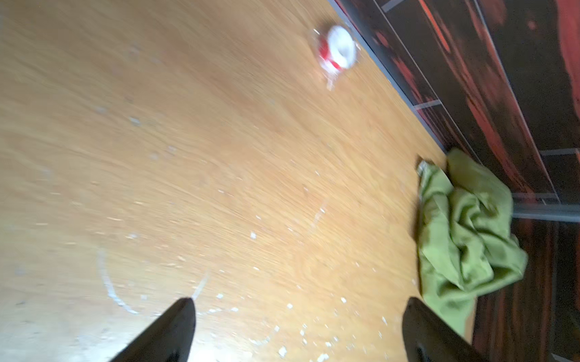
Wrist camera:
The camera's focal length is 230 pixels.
Input: please estimate depth for pixel (x=373, y=99)
Output: 41.8 centimetres or so.
Input: pixel (x=184, y=265) vs pixel (x=305, y=120), which is further away
Output: Pixel (x=305, y=120) is deeper.
Input: Report the depth value at pixel (x=174, y=278).
Output: The camera is 23.2 centimetres from pixel (x=174, y=278).
Input: Quick one: depth of pixel (x=153, y=196)?
Output: 22.5 centimetres.
Input: I wonder if pixel (x=250, y=176) is further away from the camera than pixel (x=426, y=10).
Output: No
